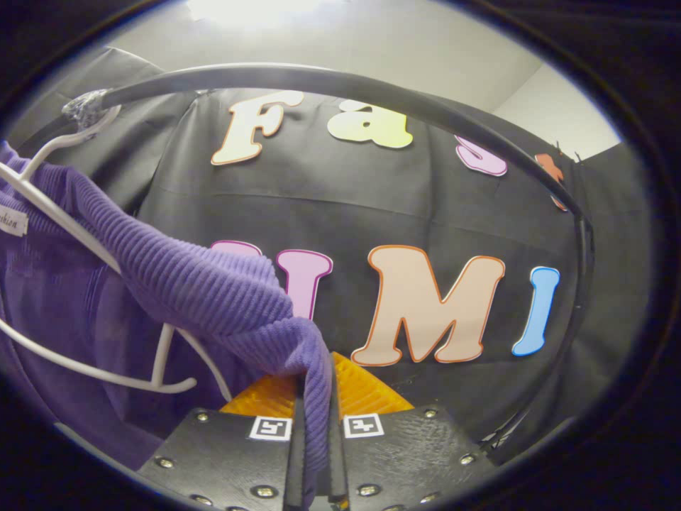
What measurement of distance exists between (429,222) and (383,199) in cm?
12.6

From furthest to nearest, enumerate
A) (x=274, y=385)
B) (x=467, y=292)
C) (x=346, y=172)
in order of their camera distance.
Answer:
(x=346, y=172)
(x=467, y=292)
(x=274, y=385)

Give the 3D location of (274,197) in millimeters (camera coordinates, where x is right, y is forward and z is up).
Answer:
(-163, 540, 168)

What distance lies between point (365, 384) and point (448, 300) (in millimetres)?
451

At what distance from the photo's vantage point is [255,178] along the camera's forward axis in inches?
21.75

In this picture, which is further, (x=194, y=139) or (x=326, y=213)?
(x=194, y=139)

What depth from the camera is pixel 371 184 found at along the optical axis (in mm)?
531

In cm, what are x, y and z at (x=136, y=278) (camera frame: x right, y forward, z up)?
(-11.2, 8.7, -1.4)

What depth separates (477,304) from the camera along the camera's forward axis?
47.3 centimetres

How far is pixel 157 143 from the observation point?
52.0 cm

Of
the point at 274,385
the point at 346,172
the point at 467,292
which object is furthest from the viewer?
the point at 346,172

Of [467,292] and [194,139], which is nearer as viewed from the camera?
[467,292]

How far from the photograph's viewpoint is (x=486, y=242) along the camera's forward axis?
49.2 centimetres

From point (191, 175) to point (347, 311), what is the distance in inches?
25.82

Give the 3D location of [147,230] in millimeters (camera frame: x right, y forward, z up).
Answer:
(-114, 98, 18)

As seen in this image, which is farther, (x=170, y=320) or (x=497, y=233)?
(x=497, y=233)

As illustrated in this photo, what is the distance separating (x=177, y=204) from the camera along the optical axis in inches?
21.51

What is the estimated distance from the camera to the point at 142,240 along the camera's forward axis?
0.301 feet

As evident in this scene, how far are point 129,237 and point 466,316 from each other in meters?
0.61

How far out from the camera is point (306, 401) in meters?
0.08

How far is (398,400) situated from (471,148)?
30.06 inches

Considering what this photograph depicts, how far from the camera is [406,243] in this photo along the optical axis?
0.50m

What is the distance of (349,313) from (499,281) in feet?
1.29
